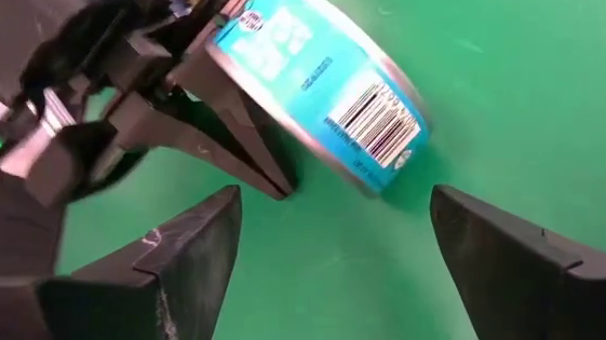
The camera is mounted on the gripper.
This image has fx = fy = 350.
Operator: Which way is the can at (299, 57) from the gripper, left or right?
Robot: left
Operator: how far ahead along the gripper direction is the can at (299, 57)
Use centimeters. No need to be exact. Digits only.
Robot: 2
